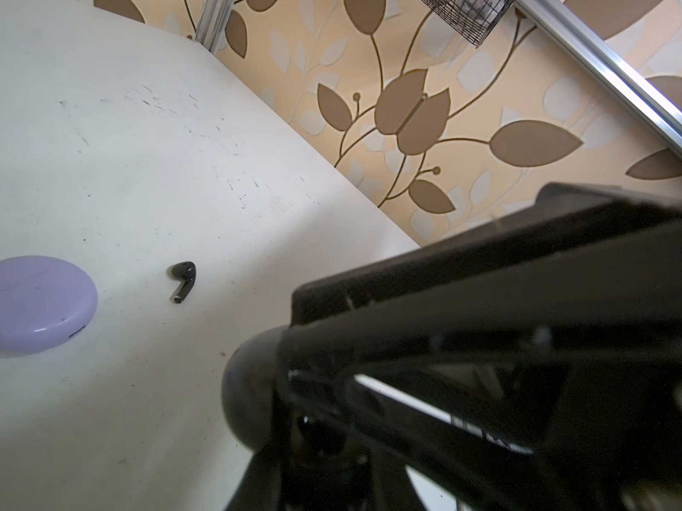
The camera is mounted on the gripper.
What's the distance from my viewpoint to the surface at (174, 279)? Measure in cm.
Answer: 20.7 cm
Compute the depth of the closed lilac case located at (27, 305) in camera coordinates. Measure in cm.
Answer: 12.8 cm
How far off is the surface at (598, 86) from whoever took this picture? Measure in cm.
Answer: 52.2 cm
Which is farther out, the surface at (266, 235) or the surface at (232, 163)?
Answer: the surface at (232, 163)
